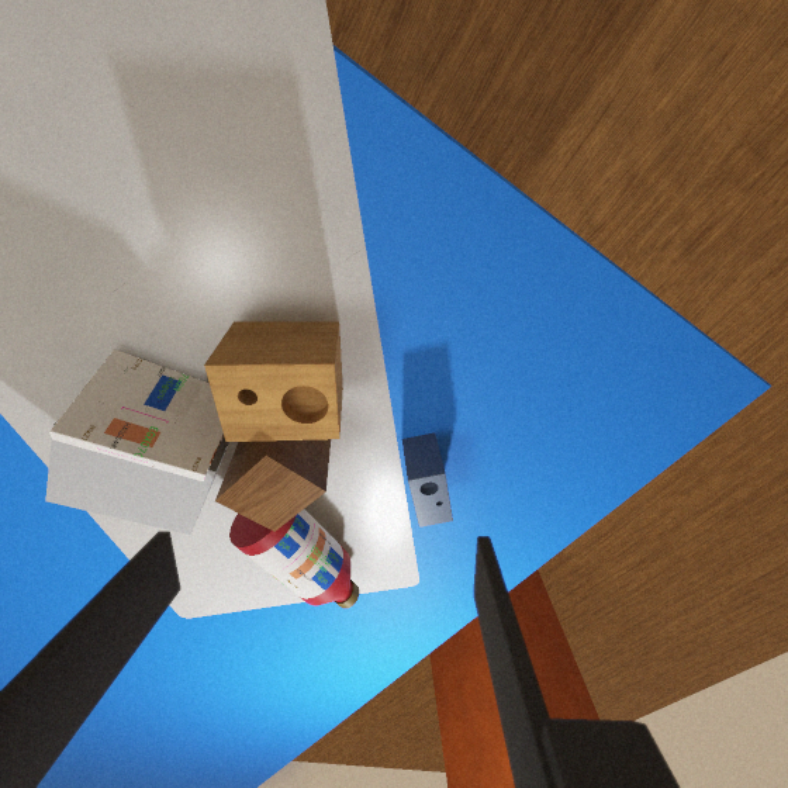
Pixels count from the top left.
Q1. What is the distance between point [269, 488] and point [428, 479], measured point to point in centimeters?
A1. 13.1

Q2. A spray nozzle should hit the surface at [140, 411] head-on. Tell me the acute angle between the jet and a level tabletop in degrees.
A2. 20

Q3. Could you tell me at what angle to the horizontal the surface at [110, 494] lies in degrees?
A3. 0

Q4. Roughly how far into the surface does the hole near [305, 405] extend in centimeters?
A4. 1.3

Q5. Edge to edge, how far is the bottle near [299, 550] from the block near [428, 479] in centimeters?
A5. 10.2

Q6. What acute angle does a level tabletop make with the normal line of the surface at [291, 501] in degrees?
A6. 90

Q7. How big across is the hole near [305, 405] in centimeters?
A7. 3.2

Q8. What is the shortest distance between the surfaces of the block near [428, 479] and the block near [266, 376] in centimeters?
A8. 8.1

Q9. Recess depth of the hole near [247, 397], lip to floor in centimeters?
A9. 1.5

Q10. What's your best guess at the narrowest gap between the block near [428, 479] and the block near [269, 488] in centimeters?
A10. 6.9

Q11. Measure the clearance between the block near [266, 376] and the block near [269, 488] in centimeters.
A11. 0.6

